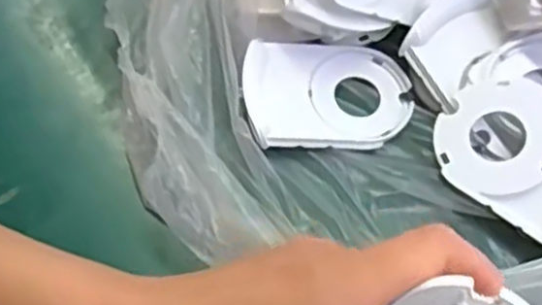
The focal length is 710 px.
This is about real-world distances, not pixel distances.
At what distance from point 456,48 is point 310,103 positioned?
0.08m

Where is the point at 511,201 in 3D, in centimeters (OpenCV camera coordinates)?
(10.6, 2.3, 34.2)

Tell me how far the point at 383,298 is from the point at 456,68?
169 millimetres

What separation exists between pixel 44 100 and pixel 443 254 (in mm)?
216

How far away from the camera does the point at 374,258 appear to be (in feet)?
0.81

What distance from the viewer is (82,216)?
13.01 inches

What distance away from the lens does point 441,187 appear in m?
0.35

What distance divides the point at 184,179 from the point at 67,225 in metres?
0.06

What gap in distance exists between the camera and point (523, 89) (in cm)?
35.4

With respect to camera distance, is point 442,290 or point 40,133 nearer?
point 442,290

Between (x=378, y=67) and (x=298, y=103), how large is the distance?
0.05 metres

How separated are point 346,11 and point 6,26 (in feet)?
0.59

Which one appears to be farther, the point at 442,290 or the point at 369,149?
the point at 369,149

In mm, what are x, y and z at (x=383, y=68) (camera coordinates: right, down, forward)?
(56, -42, 382)

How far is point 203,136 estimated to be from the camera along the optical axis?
0.33 metres

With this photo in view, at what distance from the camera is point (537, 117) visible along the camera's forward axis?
1.145ft

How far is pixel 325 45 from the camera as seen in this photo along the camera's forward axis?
377mm

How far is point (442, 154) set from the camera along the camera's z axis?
1.156ft

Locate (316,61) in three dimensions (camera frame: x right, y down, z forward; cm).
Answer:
(2.2, -4.6, 37.3)

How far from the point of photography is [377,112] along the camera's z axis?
37.4 cm
